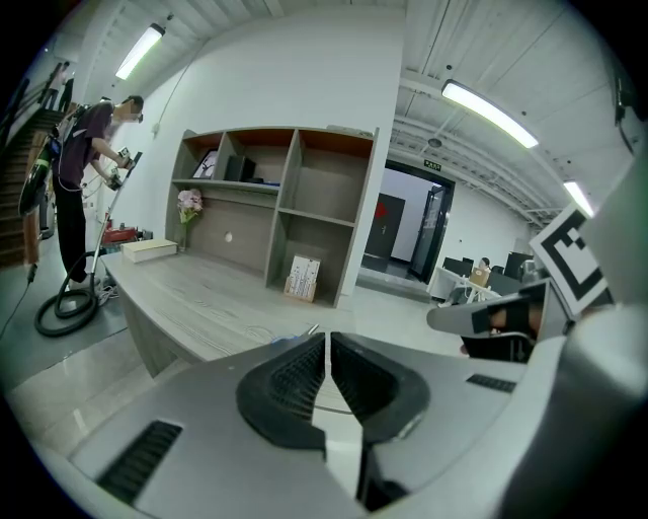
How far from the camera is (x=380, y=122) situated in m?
0.474

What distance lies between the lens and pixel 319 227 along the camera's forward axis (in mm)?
586

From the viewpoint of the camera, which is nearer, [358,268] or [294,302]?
[294,302]

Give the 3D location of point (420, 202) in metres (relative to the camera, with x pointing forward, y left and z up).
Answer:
(3.486, -2.450, 1.449)

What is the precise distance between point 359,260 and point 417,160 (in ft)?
9.711

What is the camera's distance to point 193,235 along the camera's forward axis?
25.93 inches

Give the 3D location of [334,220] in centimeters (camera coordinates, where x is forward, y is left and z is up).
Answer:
(44.1, -2.4, 11.0)

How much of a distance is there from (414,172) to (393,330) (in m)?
3.083

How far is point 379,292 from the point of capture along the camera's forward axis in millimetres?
2836

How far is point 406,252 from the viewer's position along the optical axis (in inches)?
150.06

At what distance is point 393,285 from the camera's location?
292.9cm

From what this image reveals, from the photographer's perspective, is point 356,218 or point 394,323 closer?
point 356,218

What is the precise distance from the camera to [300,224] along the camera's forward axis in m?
0.591

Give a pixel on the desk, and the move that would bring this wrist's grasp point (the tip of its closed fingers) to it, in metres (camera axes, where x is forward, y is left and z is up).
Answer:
[193, 295], offset (0.227, 0.372, -0.050)

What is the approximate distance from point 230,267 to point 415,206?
13.965 feet

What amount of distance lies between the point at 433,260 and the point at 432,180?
67.10 inches

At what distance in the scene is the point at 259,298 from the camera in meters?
0.433

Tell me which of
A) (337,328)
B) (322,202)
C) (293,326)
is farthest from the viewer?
(322,202)
